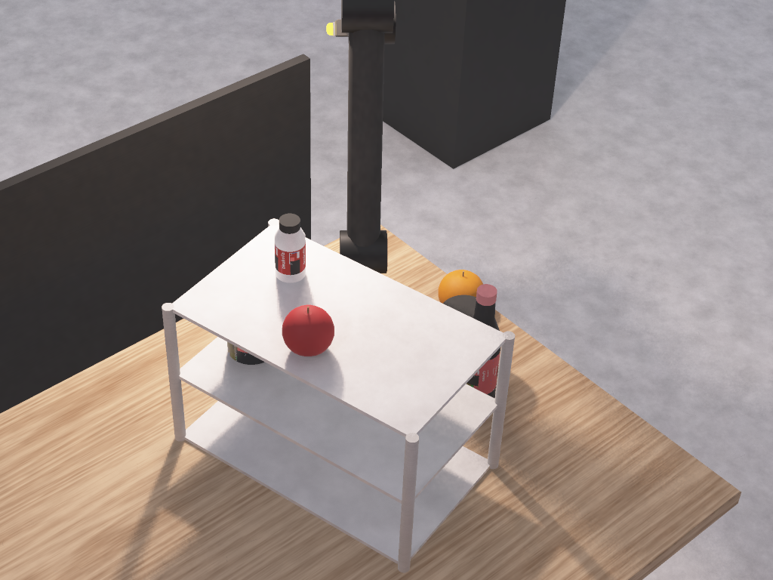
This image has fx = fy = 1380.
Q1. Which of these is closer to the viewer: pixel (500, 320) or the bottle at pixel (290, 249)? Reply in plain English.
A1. Between pixel (500, 320) and the bottle at pixel (290, 249), the one closer to the camera is the bottle at pixel (290, 249).

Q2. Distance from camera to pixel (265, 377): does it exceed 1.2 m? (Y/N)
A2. Y

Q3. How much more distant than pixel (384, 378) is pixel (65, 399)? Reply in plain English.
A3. Depth-wise, pixel (65, 399) exceeds pixel (384, 378) by 0.32 m.

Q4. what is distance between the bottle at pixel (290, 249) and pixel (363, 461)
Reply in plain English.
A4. The bottle at pixel (290, 249) and pixel (363, 461) sit about 0.31 m from each other.

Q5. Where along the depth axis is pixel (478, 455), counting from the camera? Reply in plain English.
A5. In this image, the depth of pixel (478, 455) is roughly 2.10 m.

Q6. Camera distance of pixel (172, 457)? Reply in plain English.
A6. The range from the camera to pixel (172, 457) is 2.09 m.

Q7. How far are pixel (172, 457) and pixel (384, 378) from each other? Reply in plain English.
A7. Straight-line distance, pixel (172, 457) to pixel (384, 378): 0.42 m.

